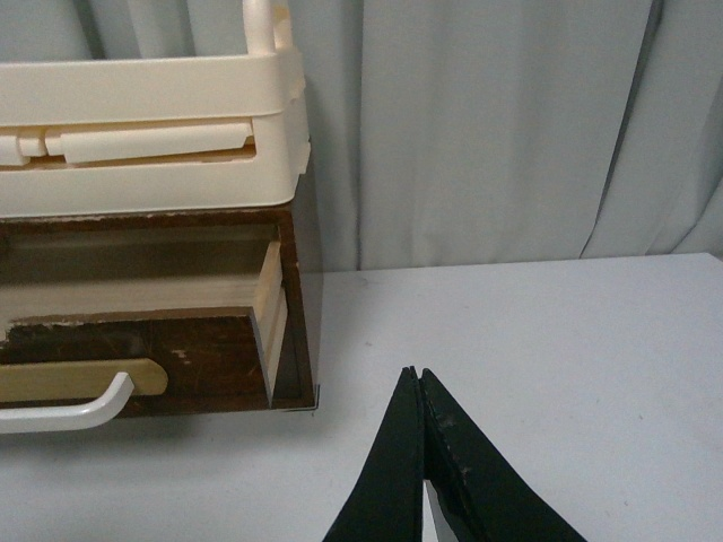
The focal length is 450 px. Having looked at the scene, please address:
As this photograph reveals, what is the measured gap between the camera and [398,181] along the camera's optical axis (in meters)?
0.61

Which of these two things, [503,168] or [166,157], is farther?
[503,168]

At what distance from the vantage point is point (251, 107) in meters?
0.31

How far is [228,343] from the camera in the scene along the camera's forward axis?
269 millimetres

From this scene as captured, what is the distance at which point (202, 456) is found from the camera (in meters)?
0.42

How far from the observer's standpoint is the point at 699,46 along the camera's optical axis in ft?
1.74

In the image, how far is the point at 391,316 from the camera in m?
0.60

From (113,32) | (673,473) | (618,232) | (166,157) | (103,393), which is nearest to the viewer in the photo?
(103,393)

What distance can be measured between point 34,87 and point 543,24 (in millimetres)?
503

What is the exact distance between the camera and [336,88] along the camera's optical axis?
54.1cm

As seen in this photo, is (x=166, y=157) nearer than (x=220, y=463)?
Yes

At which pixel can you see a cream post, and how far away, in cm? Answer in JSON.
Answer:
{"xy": [261, 27], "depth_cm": 30.8}

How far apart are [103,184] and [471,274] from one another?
51.3 cm

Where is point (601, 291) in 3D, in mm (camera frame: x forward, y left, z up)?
(641, -344, -22)

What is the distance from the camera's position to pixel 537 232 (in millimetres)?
670

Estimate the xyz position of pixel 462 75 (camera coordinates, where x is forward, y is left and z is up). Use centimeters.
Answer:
(53.4, -12.0, 24.0)

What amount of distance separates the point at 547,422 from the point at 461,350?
129 mm

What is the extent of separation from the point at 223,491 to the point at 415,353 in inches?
10.05
